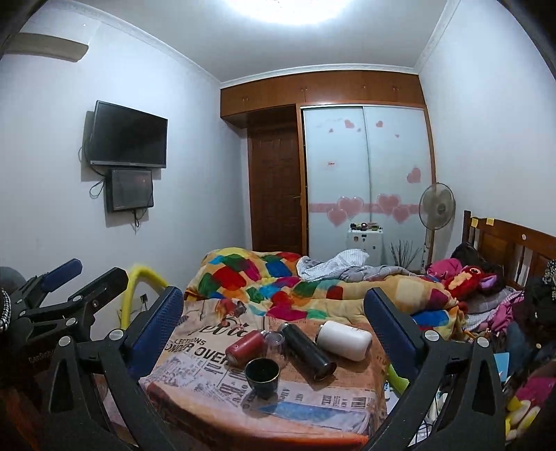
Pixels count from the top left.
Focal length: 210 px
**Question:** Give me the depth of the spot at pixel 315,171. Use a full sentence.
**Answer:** In this image, the depth of the spot at pixel 315,171 is roughly 229.6 centimetres.

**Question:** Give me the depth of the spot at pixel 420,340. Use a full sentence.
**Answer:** In this image, the depth of the spot at pixel 420,340 is roughly 6.5 centimetres.

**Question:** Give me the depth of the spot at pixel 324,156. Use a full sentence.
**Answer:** In this image, the depth of the spot at pixel 324,156 is roughly 223.5 centimetres.

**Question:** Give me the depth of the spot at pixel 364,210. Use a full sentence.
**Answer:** In this image, the depth of the spot at pixel 364,210 is roughly 218.2 centimetres.

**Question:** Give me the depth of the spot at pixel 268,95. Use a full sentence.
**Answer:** In this image, the depth of the spot at pixel 268,95 is roughly 225.8 centimetres.

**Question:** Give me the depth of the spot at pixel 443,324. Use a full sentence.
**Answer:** In this image, the depth of the spot at pixel 443,324 is roughly 55.9 centimetres.

